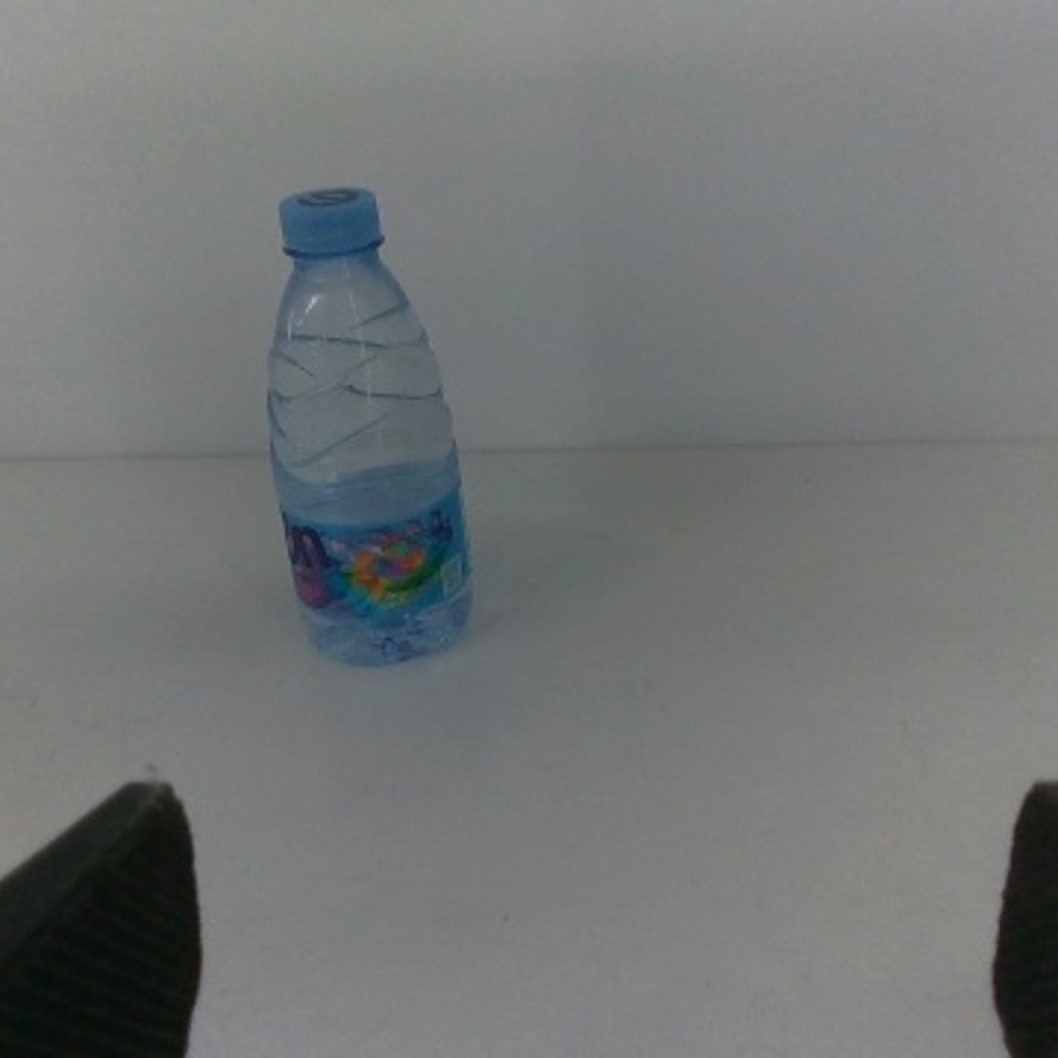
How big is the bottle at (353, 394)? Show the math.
Physical size ≈ 16.5 cm
Edges: (318, 193), (400, 659)
Size in pixels = √((400 − 318)² + (659 − 193)²) = 473 px
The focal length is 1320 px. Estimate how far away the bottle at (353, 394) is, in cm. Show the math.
Distance = focal length × physical size ÷ size in pixels = 1320 × 16.5 ÷ 473 = 46.0 cm
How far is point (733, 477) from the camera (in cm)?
62.0
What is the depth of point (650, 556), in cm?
55.0
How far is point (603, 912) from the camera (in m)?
0.363
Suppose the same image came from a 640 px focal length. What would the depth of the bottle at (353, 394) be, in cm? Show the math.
Distance = focal length × physical size ÷ size in pixels = 640 × 16.5 ÷ 473 = 22.3 cm
